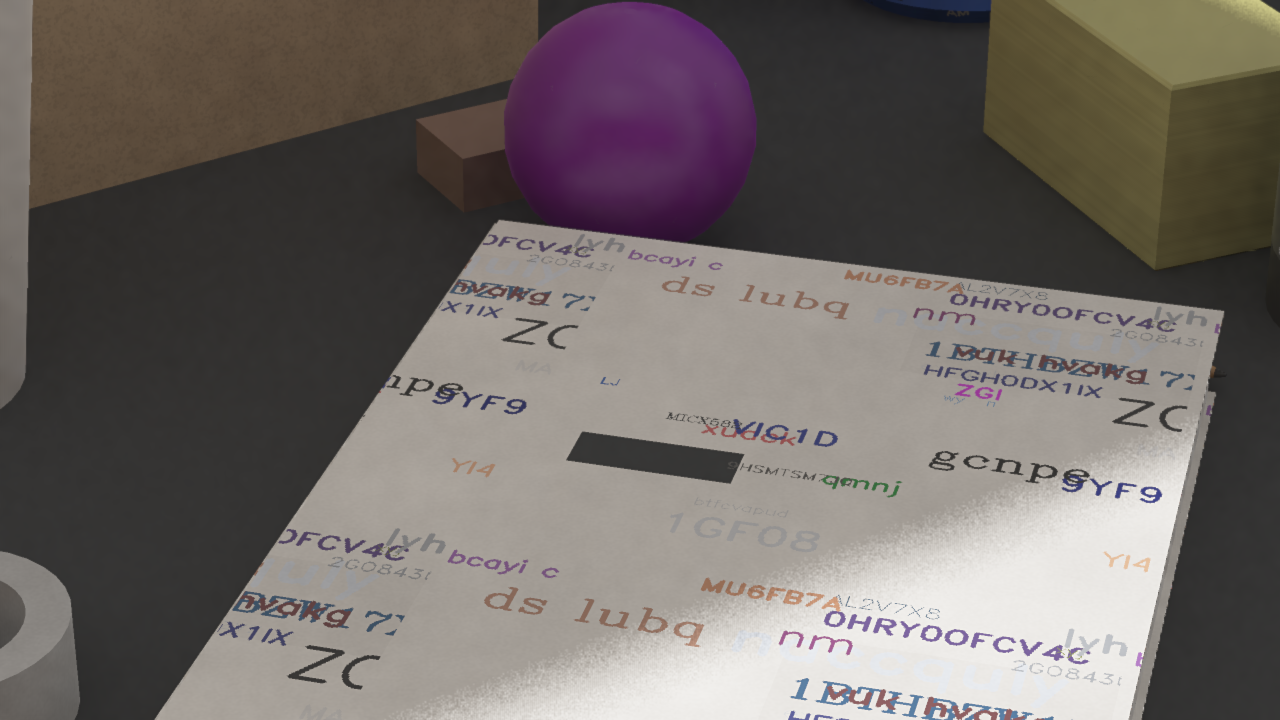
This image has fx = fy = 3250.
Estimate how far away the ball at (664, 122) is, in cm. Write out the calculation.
Actual size ≈ 5.5 cm
Edges: (506, 103), (755, 134)
Apparent size = √((755 - 506)² + (134 - 103)²) = 251 px
Depth = focal length · actual size / apparent size = 3250 · 5.5 / 251 = 71.2 cm
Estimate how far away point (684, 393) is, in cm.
64.0
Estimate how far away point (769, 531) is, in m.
0.595
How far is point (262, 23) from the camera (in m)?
0.772
